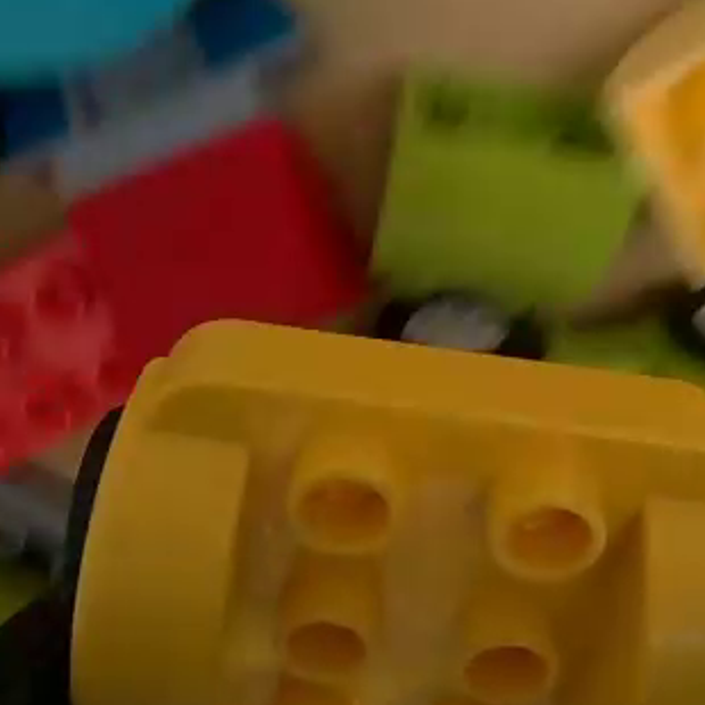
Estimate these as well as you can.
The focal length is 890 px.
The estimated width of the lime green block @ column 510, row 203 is 3.4 centimeters.
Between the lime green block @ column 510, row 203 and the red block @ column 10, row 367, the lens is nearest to the lime green block.
